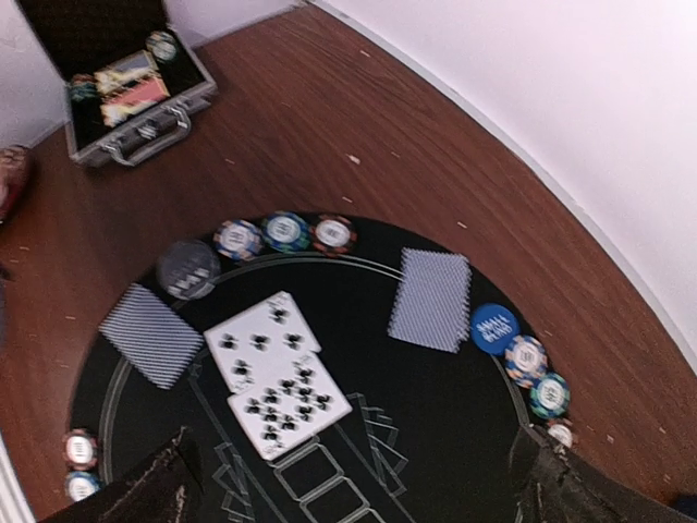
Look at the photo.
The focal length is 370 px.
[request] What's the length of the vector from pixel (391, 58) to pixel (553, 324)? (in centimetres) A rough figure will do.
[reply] About 42 cm.
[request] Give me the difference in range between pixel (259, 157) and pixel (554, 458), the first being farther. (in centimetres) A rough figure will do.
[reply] About 33 cm.
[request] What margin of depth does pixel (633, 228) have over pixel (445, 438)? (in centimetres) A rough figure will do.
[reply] About 6 cm.
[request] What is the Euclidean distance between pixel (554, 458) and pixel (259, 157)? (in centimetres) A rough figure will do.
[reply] About 40 cm.
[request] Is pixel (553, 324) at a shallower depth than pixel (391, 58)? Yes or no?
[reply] Yes.
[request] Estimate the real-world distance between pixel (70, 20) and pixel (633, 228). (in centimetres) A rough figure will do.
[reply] About 80 cm.
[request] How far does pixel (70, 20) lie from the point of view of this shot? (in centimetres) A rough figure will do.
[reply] About 35 cm.
